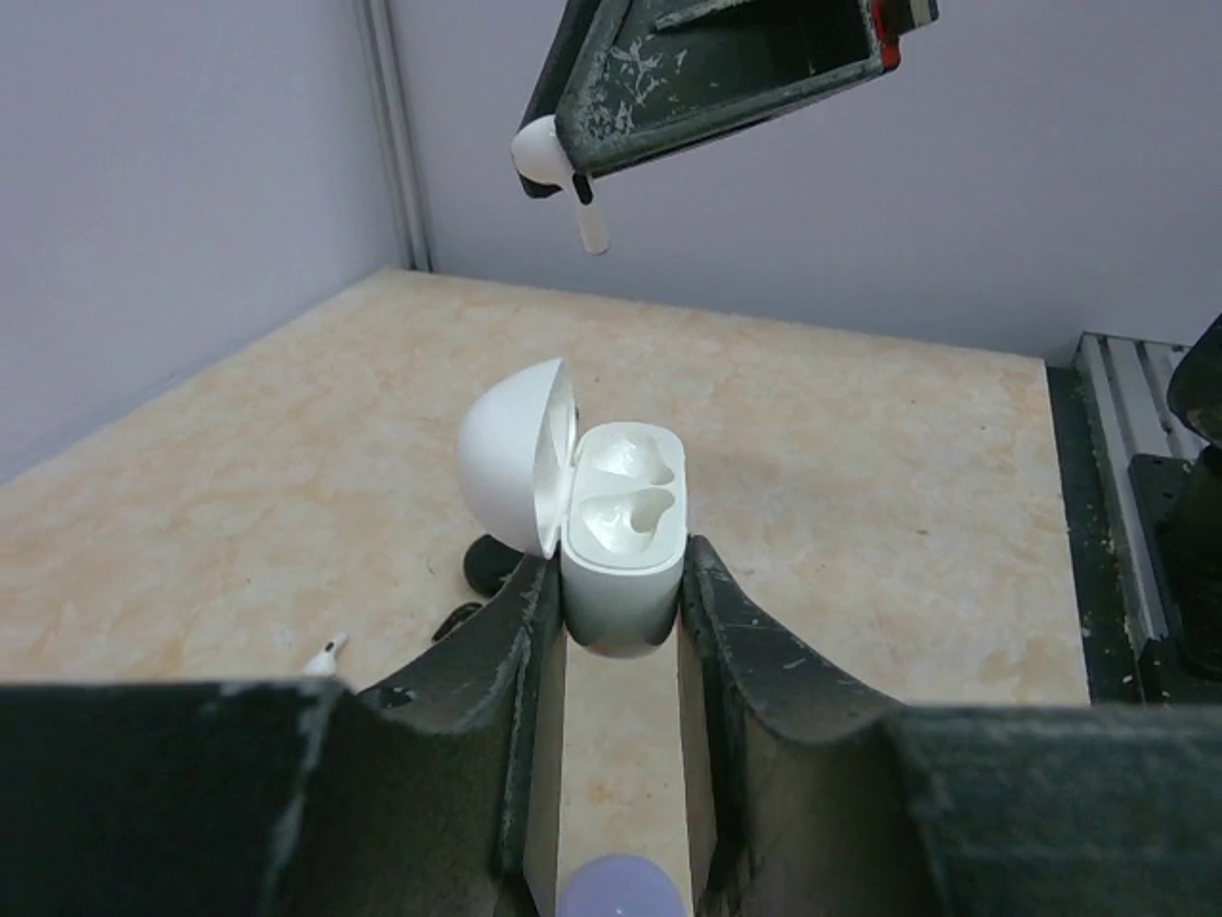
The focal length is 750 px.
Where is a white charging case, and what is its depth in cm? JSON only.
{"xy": [600, 501], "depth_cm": 12.6}
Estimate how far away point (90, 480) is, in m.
0.533
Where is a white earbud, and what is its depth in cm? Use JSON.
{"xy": [541, 161], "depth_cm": 15.8}
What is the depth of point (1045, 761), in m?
0.033
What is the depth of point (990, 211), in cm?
65.8
